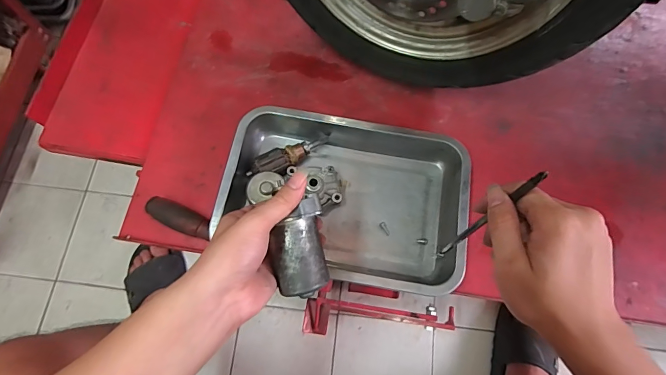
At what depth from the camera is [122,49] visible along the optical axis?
594mm

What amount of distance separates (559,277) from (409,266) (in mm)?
242

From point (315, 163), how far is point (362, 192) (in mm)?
78

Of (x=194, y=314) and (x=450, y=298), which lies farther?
(x=450, y=298)

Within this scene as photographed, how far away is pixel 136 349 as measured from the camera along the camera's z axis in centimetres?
25.6

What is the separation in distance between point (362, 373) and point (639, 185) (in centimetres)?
57.0

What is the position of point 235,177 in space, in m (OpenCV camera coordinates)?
(-0.127, -0.013, 0.492)

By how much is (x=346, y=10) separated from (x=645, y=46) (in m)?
0.501

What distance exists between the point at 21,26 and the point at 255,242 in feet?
3.067

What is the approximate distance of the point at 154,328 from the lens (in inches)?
10.36

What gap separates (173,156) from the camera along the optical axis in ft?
1.767

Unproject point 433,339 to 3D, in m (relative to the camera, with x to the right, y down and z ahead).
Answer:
(0.205, 0.309, 0.762)

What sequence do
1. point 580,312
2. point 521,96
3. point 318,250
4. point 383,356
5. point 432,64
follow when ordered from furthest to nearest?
point 383,356 → point 521,96 → point 432,64 → point 318,250 → point 580,312

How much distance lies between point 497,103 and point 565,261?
0.369 m

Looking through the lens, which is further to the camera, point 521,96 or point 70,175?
point 70,175

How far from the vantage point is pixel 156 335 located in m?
0.262

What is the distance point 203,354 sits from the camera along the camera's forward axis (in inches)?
10.87

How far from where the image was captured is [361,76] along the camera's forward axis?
58.8 centimetres

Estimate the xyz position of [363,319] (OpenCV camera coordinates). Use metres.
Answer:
(0.063, 0.271, 0.769)

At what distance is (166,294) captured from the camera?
272mm

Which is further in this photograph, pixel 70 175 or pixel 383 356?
pixel 70 175

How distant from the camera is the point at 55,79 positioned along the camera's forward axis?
0.565 metres

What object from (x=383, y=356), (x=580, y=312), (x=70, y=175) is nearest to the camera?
(x=580, y=312)
